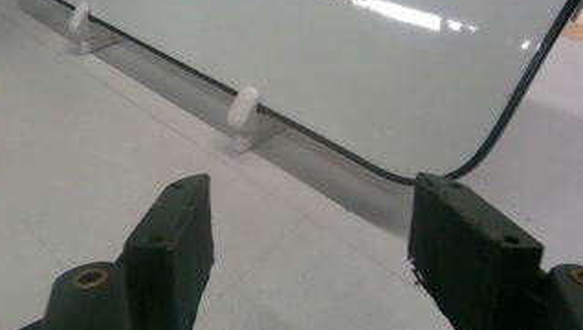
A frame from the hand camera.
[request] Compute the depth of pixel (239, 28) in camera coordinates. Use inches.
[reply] It's 8.7 inches away.
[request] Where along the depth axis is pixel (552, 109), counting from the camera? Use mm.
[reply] Roughly 268 millimeters.
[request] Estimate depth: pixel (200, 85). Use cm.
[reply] Around 27.3 centimeters.
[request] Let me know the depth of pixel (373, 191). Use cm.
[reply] About 20.9 centimeters.
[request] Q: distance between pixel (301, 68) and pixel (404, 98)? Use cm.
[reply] Around 5.4 centimeters, point to point.
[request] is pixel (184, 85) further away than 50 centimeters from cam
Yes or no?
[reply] no
